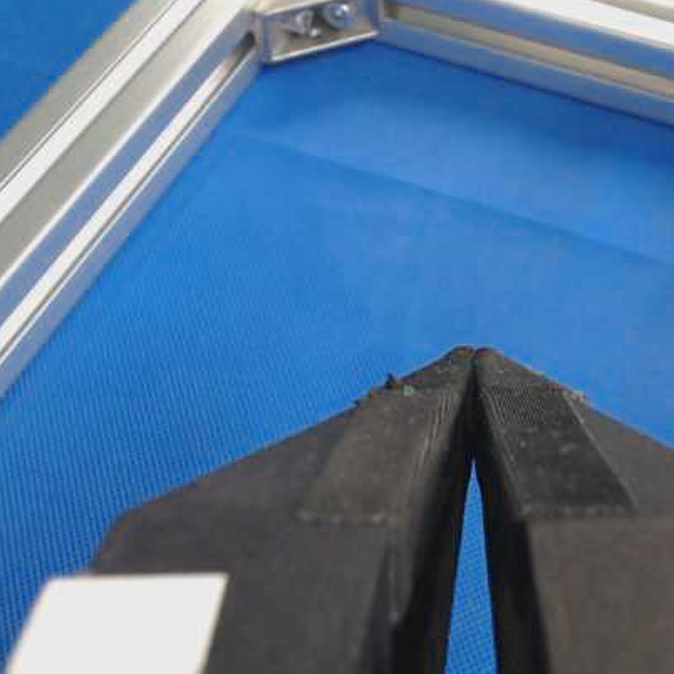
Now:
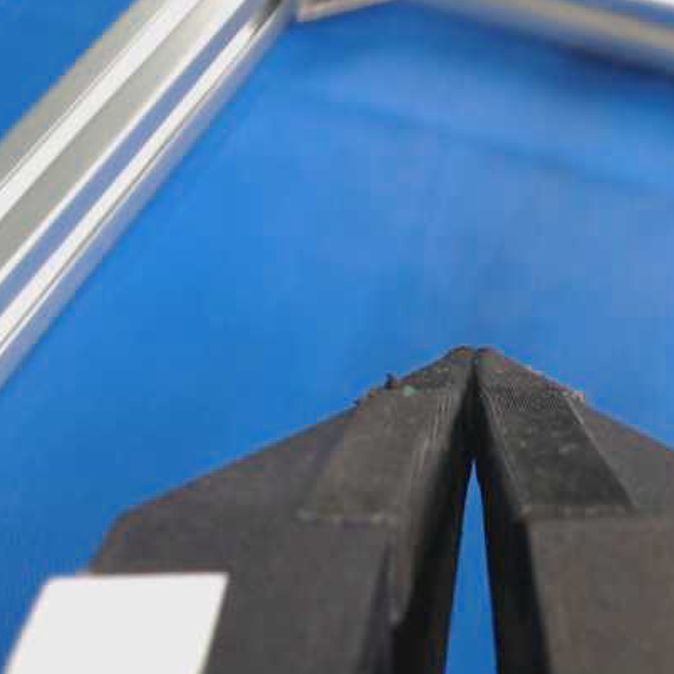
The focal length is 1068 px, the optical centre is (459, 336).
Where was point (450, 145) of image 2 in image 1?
[431, 202]
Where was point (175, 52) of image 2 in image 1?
[132, 99]
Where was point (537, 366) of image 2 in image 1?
hidden
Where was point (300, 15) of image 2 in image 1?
[275, 59]
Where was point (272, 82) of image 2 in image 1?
[242, 131]
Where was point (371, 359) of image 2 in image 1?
hidden
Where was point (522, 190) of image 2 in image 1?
[508, 254]
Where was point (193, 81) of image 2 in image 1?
[152, 130]
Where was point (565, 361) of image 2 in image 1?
hidden
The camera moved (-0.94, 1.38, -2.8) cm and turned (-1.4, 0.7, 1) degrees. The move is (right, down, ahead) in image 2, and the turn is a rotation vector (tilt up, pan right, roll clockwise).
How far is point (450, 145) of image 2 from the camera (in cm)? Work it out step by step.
Same point in image 1: (431, 202)
Lens distortion: small
With the camera's turn undone = (431, 202) rotated by (1.4, -0.7, -1) degrees = (415, 176)
Parallax in x = 415 − 450 = -35 px
Pixels from centre = 415 − 459 = -44 px
Depth = (focal length × move right − pixels from centre × move ahead) ÷ parallax = (1068 × (-0.94) − (-44) × (-2.8)) ÷ (-35) = (-1003.92 − 123.2) ÷ (-35) = -1127.12 ÷ (-35) = 32.2 cm
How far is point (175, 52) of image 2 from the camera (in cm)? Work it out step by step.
Same point in image 1: (132, 99)
Lens distortion: small
With the camera's turn undone = (132, 99) rotated by (1.4, -0.7, -1) degrees = (111, 76)
Parallax in x = 111 − 175 = -64 px
Pixels from centre = 111 − 459 = -348 px
Depth = (focal length × move right − pixels from centre × move ahead) ÷ parallax = (1068 × (-0.94) − (-348) × (-2.8)) ÷ (-64) = (-1003.92 − 974.4) ÷ (-64) = -1978.32 ÷ (-64) = 30.9 cm
